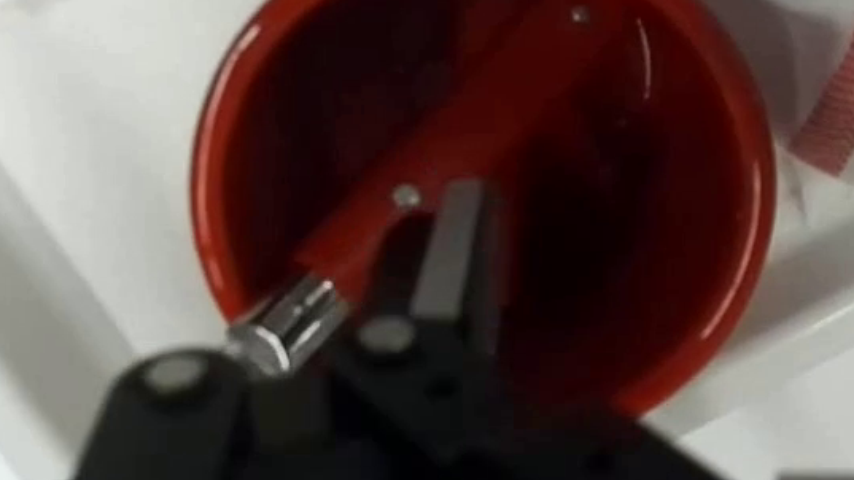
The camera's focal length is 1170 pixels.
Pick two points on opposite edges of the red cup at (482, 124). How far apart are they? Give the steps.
Physical size: about 8.7 cm
Endpoints: (266, 3), (758, 280)
Size in the image = sqrt((758 - 266)^2 + (280 - 3)^2) = 565 px
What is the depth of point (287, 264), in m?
0.188
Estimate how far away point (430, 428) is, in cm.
10.2
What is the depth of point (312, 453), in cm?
10.9
